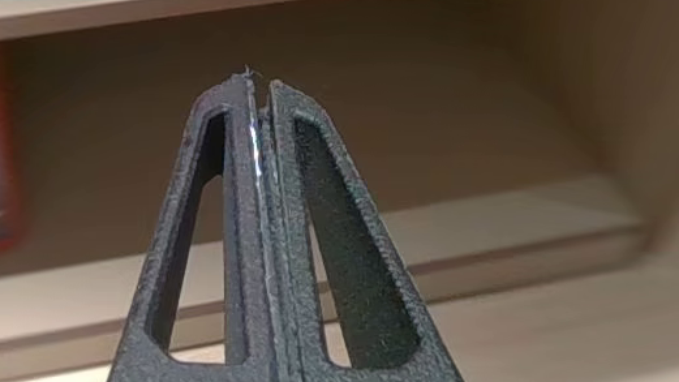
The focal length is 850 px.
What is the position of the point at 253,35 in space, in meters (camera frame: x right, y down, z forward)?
(-0.115, -0.205, 1.108)

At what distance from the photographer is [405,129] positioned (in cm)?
102.0

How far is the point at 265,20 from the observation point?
1127 mm

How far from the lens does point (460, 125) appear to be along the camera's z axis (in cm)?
103.4

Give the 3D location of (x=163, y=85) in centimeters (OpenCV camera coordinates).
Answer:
(-21.6, -13.1, 102.0)

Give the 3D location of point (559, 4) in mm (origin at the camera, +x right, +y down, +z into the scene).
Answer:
(244, -214, 1015)

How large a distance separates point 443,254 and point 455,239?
25 mm

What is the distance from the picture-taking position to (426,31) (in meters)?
1.151

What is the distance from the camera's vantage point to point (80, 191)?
88.9 cm

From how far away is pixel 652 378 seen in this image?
92.2cm

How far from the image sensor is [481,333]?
932mm

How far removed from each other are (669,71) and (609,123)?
0.359 ft

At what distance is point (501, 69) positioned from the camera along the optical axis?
111.4 cm

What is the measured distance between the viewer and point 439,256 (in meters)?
0.898

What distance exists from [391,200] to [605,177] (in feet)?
0.800
